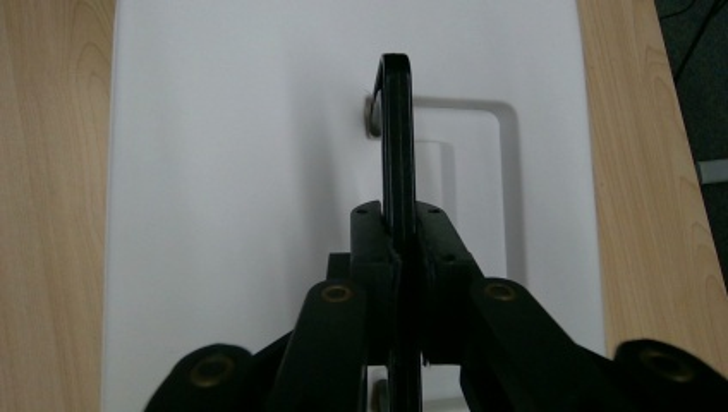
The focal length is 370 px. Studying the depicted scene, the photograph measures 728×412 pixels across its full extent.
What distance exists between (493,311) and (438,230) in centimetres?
2.8

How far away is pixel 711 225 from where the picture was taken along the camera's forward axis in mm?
1065

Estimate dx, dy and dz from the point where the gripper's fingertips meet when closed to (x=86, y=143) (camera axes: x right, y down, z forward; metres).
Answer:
(-0.196, -0.049, 0.138)

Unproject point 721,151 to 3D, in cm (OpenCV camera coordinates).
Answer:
(107.9, -16.2, 111.7)

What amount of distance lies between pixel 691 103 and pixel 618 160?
1.137 metres

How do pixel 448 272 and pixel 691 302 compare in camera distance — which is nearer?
pixel 448 272

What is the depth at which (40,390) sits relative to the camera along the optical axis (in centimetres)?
23.2

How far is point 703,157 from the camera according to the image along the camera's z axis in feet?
3.619

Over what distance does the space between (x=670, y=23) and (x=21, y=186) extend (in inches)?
62.03

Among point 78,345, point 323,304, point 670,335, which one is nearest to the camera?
point 323,304

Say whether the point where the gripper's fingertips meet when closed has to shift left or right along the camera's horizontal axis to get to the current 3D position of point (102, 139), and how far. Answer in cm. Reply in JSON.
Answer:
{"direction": "left", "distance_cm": 18.7}

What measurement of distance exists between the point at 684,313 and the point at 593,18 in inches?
10.61

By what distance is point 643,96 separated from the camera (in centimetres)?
33.3

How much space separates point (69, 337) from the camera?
238 millimetres

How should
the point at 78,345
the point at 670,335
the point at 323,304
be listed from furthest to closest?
the point at 670,335, the point at 78,345, the point at 323,304

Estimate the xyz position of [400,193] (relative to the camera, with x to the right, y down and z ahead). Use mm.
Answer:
(9, -3, 91)

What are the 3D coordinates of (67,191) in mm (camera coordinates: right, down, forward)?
(-196, -9, 246)

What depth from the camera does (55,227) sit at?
243 millimetres

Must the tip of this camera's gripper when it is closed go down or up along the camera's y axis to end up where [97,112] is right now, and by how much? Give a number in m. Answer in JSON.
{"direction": "up", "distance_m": 0.070}

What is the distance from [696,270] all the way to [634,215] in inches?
2.98

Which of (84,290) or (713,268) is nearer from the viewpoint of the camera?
(84,290)

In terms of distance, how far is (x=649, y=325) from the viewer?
12.21 inches

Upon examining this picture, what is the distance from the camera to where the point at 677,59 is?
113.3 cm

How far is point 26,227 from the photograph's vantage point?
240 mm

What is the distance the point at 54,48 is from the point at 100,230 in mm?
129

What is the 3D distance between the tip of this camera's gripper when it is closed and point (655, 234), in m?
0.321

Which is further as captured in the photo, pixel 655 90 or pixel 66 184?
pixel 655 90
